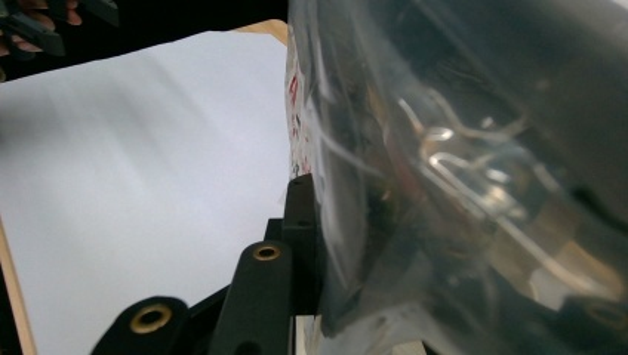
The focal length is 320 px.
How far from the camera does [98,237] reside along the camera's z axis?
0.367 metres

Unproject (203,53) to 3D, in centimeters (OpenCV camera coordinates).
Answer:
(-21.0, -23.6, 61.2)

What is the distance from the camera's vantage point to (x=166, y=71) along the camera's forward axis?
56.7cm

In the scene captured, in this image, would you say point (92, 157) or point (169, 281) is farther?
point (92, 157)

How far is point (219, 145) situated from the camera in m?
0.472

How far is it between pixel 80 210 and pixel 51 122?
17.8 centimetres

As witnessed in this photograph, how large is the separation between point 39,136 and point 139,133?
13.2 cm

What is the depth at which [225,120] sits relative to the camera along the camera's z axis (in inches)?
19.91

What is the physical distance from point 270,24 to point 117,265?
60.5 centimetres

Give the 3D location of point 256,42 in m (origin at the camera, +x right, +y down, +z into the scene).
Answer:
(-0.116, -0.277, 0.656)

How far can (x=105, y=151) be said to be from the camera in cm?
44.4

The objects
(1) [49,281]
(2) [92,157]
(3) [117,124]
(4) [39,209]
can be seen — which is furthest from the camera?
(3) [117,124]

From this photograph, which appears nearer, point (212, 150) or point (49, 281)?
point (49, 281)

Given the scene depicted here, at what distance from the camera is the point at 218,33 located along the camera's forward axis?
26.08 inches

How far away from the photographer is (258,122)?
0.511 m

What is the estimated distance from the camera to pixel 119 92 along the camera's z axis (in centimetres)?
52.1

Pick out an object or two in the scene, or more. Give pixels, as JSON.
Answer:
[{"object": "bag", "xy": [458, 184]}]

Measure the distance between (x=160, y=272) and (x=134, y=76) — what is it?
1.217 feet
